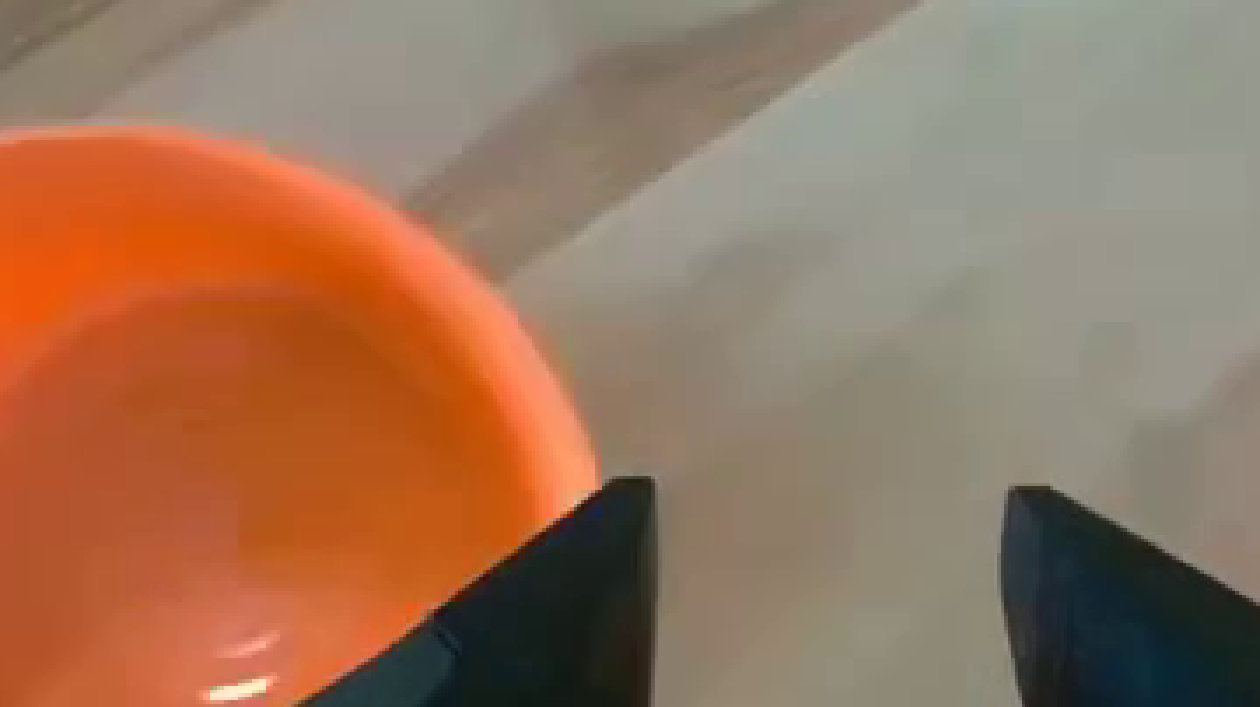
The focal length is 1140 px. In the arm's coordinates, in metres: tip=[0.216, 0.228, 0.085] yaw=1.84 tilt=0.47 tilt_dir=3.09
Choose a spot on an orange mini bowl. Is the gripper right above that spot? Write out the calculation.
Orange mini bowl: pixel (99, 425)
Where the gripper would land: (741, 510)
Error right in the image ≈ -0.097 m
Error up in the image ≈ 0.014 m
Image right, in the arm's axes = (cos(yaw), sin(yaw)) = (cos(1.84), sin(1.84)) = (-0.266, 0.964)
Image up, in the arm's axes = (-sin(yaw), cos(yaw)) = (-0.964, -0.266)
Move = error right × image right + error up × image up = -0.097 × (-0.266, 0.964) + 0.014 × (-0.964, -0.266) = (0.012, -0.097) m
Target = tip + move = (0.216, 0.228) + (0.012, -0.097) = (0.228, 0.131) m
Distance to move = √(0.012² + (-0.097)²) = 0.098 m
Lined up (within 0.02 m)? 0.098 ≥ 0.02, so no
